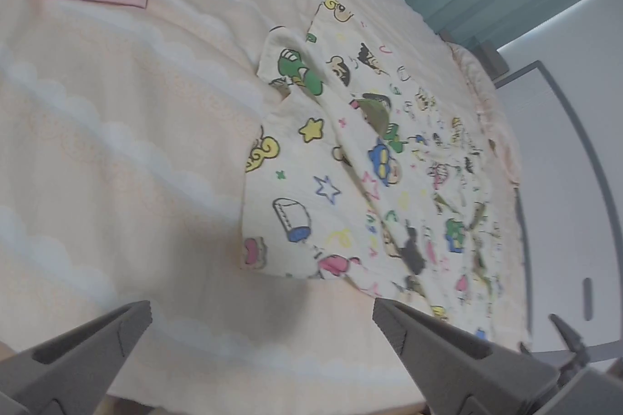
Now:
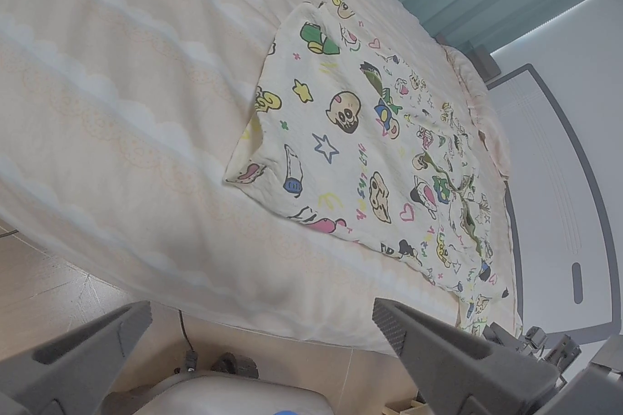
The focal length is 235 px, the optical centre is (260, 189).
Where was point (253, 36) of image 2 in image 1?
[207, 90]
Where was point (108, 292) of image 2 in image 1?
hidden
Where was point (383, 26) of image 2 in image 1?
[385, 33]
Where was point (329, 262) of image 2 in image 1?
[301, 382]
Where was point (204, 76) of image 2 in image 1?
[130, 179]
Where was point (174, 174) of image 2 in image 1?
hidden
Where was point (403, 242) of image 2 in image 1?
hidden
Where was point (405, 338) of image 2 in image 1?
on the gripper
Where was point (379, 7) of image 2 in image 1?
[380, 9]
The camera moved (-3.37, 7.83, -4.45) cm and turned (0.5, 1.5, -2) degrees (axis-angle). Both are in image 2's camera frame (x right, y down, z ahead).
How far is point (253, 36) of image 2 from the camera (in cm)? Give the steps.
Same point in image 1: (207, 90)
Lens distortion: too large to triangulate
Depth ≈ 20.4 cm
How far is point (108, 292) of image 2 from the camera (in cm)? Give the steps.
Same point in image 1: hidden, so can't triangulate
Depth ≈ 43.0 cm
